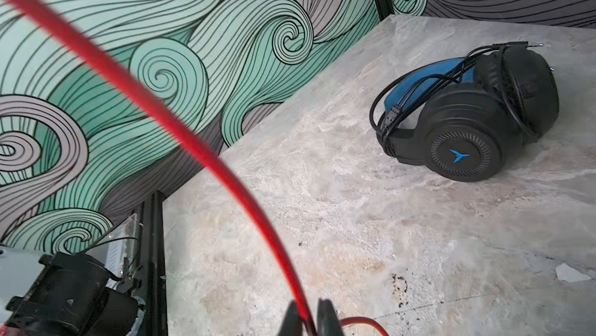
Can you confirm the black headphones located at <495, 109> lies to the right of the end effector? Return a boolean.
true
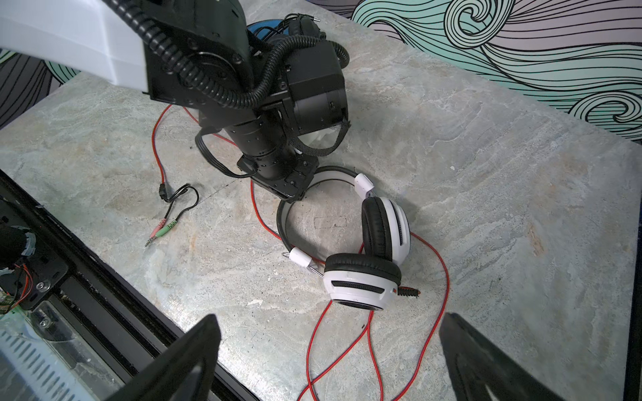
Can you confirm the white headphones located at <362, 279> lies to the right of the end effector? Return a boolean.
true
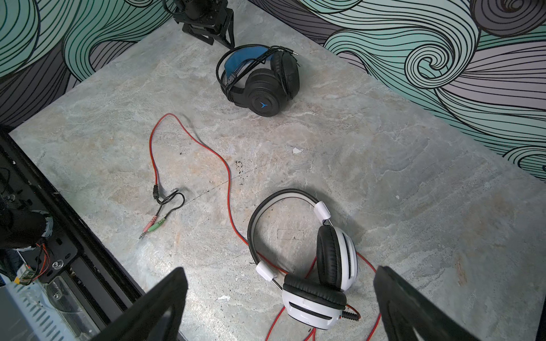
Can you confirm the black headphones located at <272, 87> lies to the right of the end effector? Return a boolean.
false
